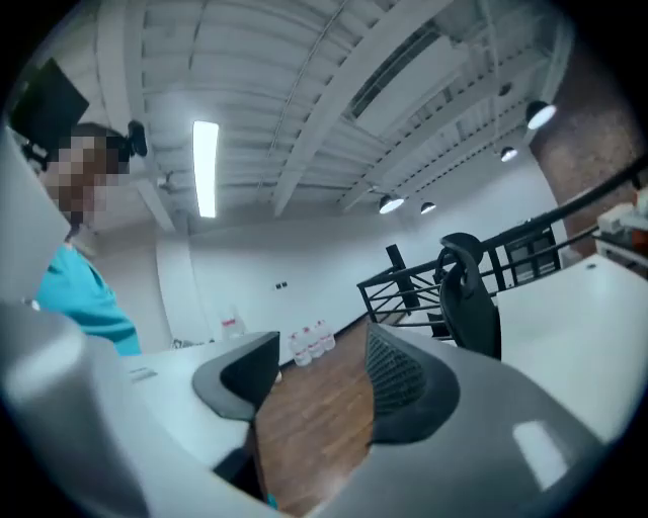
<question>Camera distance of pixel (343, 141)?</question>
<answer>2.42 metres.</answer>
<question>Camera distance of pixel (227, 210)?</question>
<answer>2.79 metres.</answer>
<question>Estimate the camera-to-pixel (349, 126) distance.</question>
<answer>2.16 metres.</answer>
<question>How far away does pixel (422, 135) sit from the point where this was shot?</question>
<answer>2.26 metres.</answer>
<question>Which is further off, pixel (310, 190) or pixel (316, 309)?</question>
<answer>Pixel (310, 190).</answer>
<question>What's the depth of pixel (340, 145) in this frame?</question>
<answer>2.48 metres.</answer>
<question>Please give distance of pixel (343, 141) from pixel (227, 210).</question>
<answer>2.63 metres.</answer>
